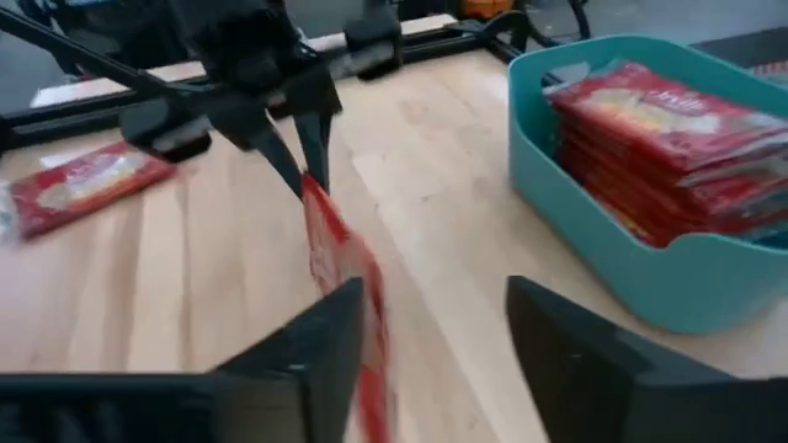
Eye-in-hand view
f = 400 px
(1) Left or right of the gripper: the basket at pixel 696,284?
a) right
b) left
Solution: a)
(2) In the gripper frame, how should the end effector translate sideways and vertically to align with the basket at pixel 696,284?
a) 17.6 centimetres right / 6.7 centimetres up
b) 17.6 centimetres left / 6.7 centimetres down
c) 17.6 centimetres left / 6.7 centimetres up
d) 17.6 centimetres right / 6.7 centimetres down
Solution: d)
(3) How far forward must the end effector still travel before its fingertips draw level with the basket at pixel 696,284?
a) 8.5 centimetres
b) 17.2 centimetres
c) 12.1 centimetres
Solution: c)
